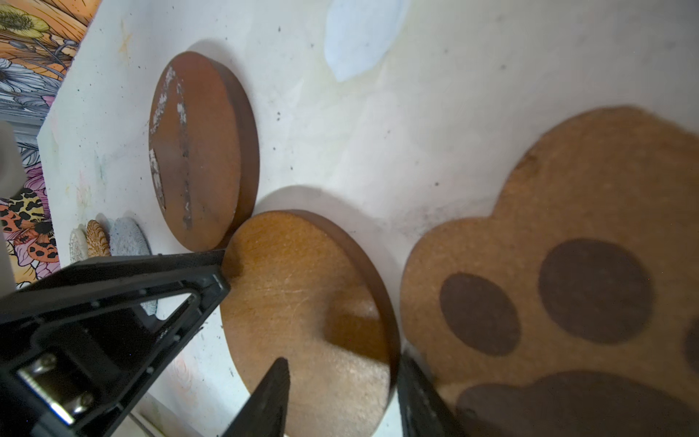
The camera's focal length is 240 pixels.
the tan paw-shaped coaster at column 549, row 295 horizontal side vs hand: Right
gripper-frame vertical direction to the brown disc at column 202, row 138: Up
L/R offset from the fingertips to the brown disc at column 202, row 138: 7.8 centimetres to the left
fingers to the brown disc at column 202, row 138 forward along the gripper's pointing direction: 8.6 centimetres
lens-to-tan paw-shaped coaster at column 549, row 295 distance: 6.3 centimetres
